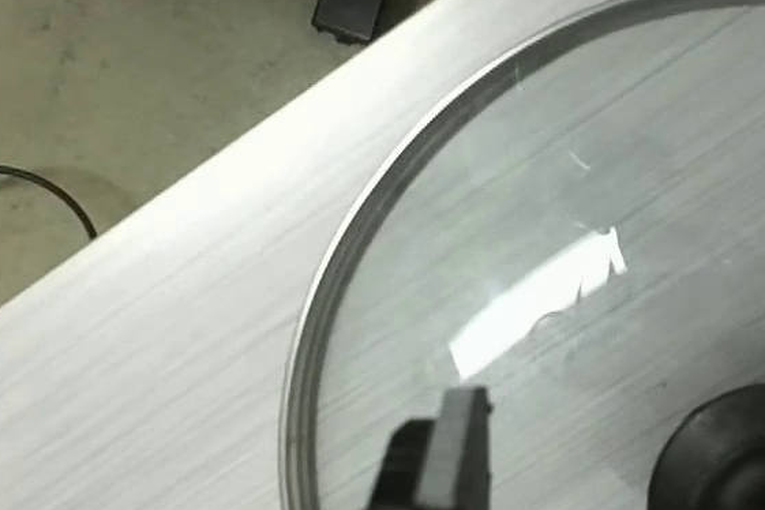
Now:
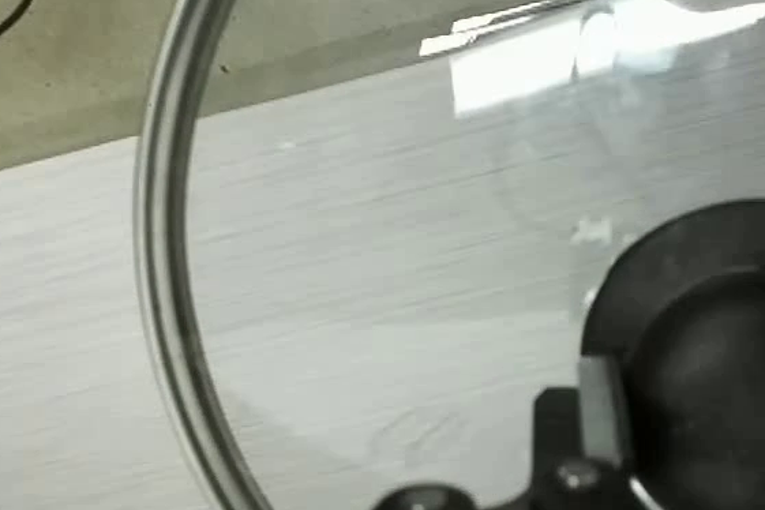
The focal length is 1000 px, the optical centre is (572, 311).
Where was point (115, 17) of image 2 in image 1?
hidden
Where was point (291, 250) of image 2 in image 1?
[395, 301]
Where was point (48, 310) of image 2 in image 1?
[92, 506]
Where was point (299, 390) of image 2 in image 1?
out of view
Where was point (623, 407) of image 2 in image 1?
on the gripper
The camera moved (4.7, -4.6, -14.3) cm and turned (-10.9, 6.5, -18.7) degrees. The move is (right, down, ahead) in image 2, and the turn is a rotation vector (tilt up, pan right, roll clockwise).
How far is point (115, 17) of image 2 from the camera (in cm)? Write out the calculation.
Match in image 1: hidden, so can't triangulate
Depth by eye ≈ 121.5 cm
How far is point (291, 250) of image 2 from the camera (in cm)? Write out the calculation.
Match in image 1: (395, 301)
Lens distortion: small
Corrected for the turn = (395, 301) rotated by (10.9, -6.5, 18.7) degrees = (316, 29)
Shift in y = 29 - 250 = -221 px
Pixels from centre = 29 - 311 = -282 px
Depth = (focal length · move down - pixels from centre · move ahead) / shift = (1000 · (-4.6) - (-282) · (-14.3)) / (-221) = (-4600 - 4032.6) / (-221) = -8632.6 / (-221) = 39.1 cm
